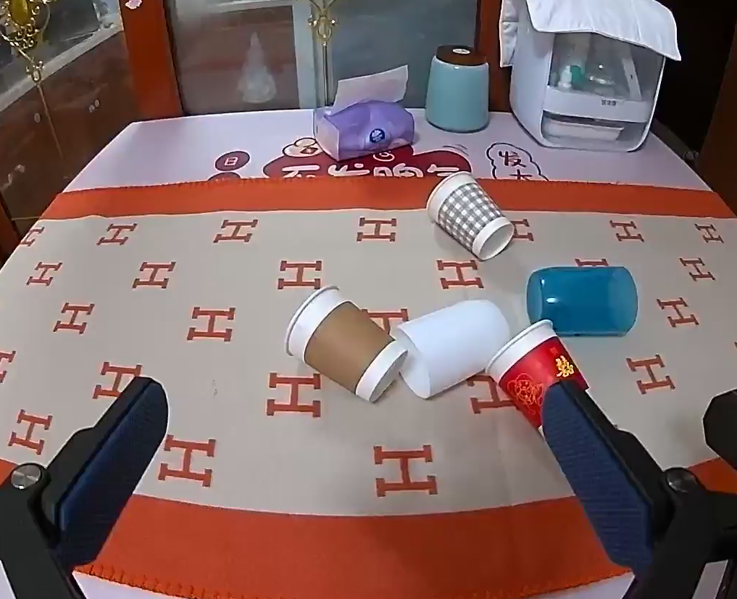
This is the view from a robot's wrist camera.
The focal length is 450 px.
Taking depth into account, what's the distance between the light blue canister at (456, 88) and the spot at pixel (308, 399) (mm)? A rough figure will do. around 554 mm
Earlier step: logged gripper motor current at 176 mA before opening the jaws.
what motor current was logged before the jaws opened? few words 176 mA
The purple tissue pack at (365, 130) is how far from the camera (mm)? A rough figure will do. around 631 mm
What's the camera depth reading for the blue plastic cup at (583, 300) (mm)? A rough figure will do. around 387 mm
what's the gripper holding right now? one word Nothing
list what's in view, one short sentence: Five cups lying on their sides, a purple tissue pack, a light blue canister, and a white case with a clear front.
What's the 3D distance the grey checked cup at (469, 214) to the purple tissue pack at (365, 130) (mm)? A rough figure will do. around 255 mm
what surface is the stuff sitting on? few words Table with a patterned cloth
